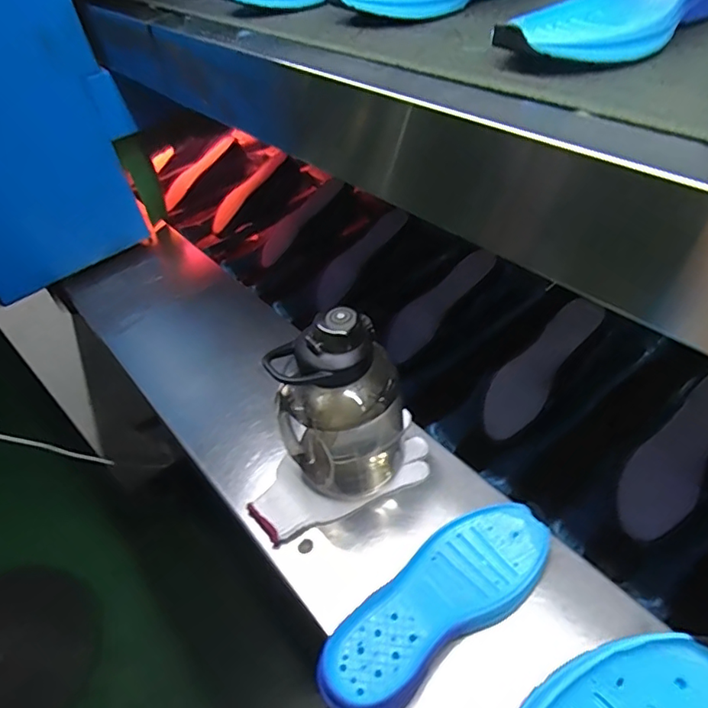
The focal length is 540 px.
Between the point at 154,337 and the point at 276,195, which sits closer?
the point at 154,337

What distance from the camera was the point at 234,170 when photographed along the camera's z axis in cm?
115.6

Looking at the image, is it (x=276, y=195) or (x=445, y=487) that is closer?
(x=445, y=487)

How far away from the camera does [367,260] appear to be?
2.975 ft

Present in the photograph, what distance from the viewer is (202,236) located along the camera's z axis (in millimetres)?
1099

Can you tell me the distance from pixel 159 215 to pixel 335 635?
80.4 cm

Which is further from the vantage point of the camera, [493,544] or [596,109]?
[493,544]

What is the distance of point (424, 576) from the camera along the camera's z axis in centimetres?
53.1

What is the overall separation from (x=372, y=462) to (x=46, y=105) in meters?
0.641

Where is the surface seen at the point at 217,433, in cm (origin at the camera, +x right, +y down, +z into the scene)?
(-17.5, 10.1, 69.4)

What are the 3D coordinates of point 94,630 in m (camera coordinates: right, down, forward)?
(-0.509, 0.541, 1.078)

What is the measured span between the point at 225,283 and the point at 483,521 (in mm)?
597

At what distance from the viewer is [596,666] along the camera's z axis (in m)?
0.289

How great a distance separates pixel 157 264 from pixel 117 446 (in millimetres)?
409

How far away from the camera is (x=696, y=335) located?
65.7cm

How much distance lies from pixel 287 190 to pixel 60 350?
524mm

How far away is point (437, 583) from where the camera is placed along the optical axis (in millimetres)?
525

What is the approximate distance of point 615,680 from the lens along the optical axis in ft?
0.946

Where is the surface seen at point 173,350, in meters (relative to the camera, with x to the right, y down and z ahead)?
(-0.275, -0.006, 0.826)

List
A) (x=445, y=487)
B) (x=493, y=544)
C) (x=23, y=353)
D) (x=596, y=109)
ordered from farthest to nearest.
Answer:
(x=23, y=353) → (x=445, y=487) → (x=493, y=544) → (x=596, y=109)

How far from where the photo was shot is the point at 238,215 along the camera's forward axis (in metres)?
1.059

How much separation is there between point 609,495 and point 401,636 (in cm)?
29.9

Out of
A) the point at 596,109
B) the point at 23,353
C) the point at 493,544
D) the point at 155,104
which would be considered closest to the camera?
the point at 596,109
